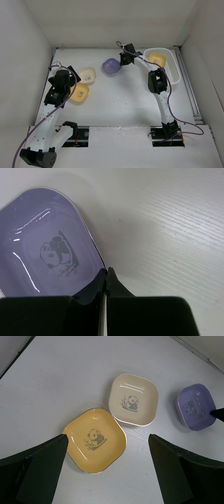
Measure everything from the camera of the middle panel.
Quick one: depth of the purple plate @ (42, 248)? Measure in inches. ~7.2 inches
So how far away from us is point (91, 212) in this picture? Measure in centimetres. ~16.3 centimetres
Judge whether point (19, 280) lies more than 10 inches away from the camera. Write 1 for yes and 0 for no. 0
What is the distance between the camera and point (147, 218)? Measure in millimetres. ~150 millimetres
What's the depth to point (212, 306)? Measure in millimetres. ~150 millimetres
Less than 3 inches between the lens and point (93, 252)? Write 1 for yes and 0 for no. 0
